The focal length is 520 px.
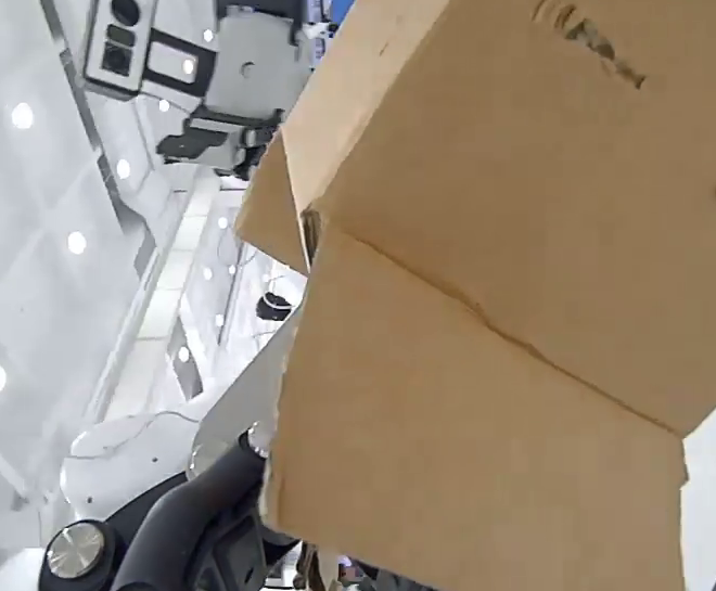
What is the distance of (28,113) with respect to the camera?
4160 millimetres

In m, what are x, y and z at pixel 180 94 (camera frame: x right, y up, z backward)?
(-0.110, 0.116, -0.310)

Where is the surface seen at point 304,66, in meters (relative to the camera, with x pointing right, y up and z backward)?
(-0.033, 0.120, -0.280)

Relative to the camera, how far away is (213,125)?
0.258 metres

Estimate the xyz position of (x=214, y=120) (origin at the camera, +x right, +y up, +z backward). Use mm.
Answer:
(-76, 84, -261)

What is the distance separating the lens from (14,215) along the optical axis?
157.58 inches

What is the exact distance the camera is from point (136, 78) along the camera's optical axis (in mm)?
302

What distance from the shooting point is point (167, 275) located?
238.62 inches

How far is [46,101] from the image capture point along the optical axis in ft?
14.152

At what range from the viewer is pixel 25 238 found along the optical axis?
4129 millimetres

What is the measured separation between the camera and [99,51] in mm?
296

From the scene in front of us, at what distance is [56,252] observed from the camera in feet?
14.764
